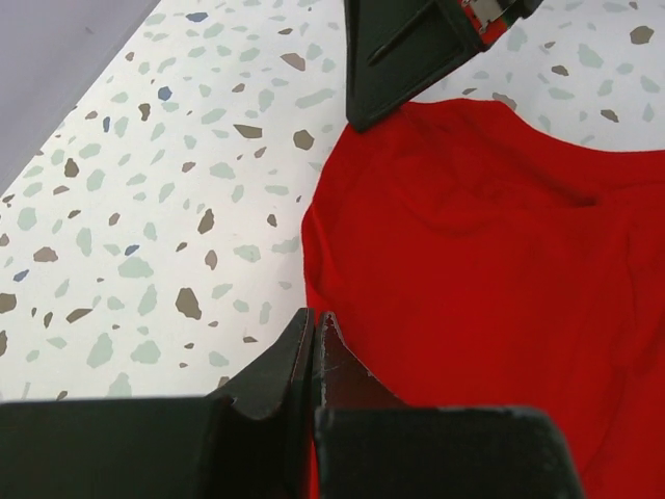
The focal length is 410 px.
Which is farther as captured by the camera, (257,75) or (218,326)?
(257,75)

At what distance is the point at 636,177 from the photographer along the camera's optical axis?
239 mm

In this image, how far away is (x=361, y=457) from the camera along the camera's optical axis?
0.03 meters

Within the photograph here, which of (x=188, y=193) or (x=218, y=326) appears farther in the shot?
(x=188, y=193)

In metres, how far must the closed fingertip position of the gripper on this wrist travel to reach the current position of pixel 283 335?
0.03

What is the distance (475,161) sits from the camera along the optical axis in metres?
0.26

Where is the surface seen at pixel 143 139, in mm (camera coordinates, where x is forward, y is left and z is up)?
(318, 155, 89)

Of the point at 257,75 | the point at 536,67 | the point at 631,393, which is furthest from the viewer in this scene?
the point at 257,75

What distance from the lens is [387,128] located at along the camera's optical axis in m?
0.27

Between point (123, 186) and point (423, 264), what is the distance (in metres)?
0.23

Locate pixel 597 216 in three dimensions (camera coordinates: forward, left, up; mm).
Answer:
(231, -149, 21)

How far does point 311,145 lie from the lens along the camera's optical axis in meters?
0.29

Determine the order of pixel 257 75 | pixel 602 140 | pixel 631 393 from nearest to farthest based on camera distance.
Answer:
pixel 631 393
pixel 602 140
pixel 257 75

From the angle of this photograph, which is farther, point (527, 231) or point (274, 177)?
point (274, 177)

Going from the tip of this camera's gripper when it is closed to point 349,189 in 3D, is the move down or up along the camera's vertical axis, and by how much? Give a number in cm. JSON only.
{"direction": "up", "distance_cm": 6.4}

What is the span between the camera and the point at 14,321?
0.27 metres

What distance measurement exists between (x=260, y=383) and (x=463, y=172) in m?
0.21

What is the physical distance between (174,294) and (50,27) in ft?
0.86

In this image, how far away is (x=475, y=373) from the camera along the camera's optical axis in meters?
0.21

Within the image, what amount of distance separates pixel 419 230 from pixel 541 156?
9.4 cm

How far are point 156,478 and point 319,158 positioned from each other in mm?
271

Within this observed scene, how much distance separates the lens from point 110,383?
248 millimetres

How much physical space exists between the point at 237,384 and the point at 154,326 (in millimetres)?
202

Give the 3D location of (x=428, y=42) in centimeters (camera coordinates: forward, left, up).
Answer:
(15.9, -3.5, 8.3)

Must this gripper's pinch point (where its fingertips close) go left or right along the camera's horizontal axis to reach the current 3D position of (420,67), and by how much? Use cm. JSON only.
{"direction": "right", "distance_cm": 4.2}

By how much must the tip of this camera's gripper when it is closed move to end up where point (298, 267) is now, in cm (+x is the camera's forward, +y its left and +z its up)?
(11.0, 1.8, 1.5)

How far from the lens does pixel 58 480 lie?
0.097 ft
